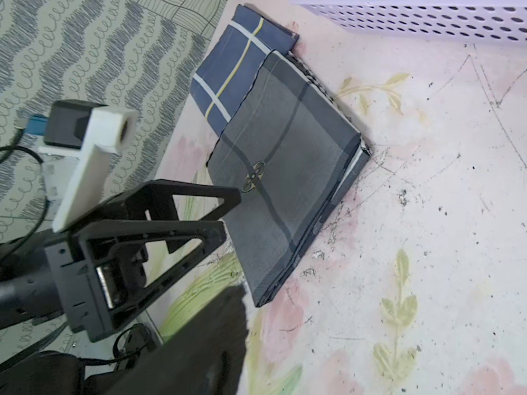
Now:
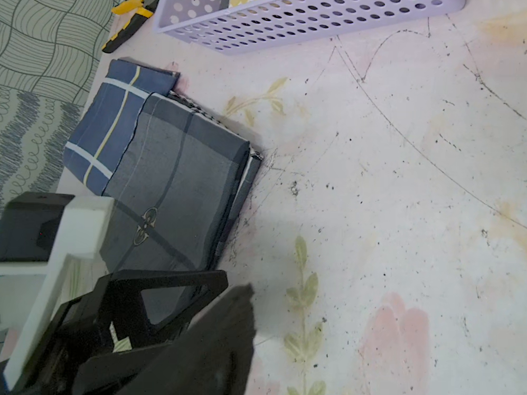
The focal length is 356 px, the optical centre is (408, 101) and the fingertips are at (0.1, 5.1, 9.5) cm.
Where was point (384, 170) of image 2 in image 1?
[510, 218]
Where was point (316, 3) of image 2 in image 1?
[468, 15]
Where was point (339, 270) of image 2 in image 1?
[442, 305]
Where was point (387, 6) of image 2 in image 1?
out of view
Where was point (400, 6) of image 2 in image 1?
out of view
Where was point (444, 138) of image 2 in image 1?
out of view
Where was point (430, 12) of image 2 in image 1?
out of view
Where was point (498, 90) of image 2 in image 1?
out of view
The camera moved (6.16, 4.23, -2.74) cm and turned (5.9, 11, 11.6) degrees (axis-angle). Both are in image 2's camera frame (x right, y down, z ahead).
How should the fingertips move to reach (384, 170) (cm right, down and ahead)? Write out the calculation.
Match in image 1: (510, 218)
Lens distortion: small
With the camera's turn undone = (510, 218) rotated by (-5.9, -11, -11.6) degrees = (467, 238)
Disparity in x = 467 − 384 = 83 px
Pixels from centre = 467 − 408 = 59 px
Depth = (focal length × move right − pixels from centre × move ahead) ÷ disparity = (356 × 6.16 − 59 × (-2.74)) ÷ 83 = (2192.96 − (-161.66)) ÷ 83 = 2354.62 ÷ 83 = 28.4 cm
Right of the camera ≈ -1.9 cm
Down from the camera ≈ 5.2 cm
From the fingertips = (right, down, depth) − fingertips = (-1.9, 5.2, 28.4) − (0.1, 5.1, 9.5) = (-2.0, 0.1, 18.9) cm
Between the fingers? no
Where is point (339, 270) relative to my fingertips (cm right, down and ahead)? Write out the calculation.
Match in image 1: (442, 305)
Lens distortion: small
With the camera's turn undone = (442, 305) rotated by (-5.9, -11, -11.6) degrees = (420, 349)
Disparity in x = 420 − 339 = 81 px
Pixels from centre = 420 − 408 = 12 px
Depth = (focal length × move right − pixels from centre × move ahead) ÷ disparity = (356 × 6.16 − 12 × (-2.74)) ÷ 81 = (2192.96 − (-32.88)) ÷ 81 = 2225.84 ÷ 81 = 27.5 cm
Right of the camera ≈ -5.3 cm
Down from the camera ≈ 12.2 cm
From the fingertips = (right, down, depth) − fingertips = (-5.3, 12.2, 27.5) − (0.1, 5.1, 9.5) = (-5.4, 7.1, 18.0) cm
Between the fingers? no
